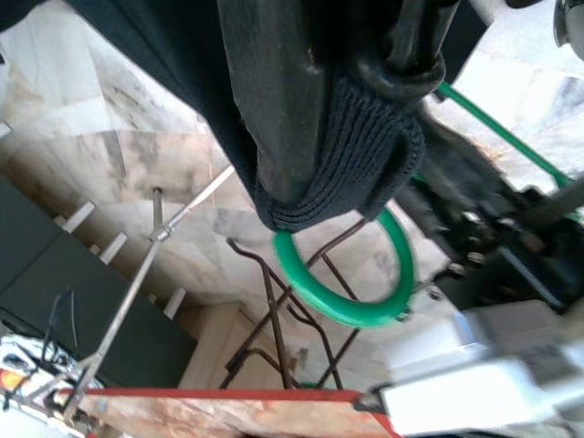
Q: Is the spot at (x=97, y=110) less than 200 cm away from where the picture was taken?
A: Yes.
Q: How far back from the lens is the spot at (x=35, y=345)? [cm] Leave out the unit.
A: 115.3
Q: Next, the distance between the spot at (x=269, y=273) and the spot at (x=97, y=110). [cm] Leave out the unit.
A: 77.7
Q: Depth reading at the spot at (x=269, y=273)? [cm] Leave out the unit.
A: 129.8
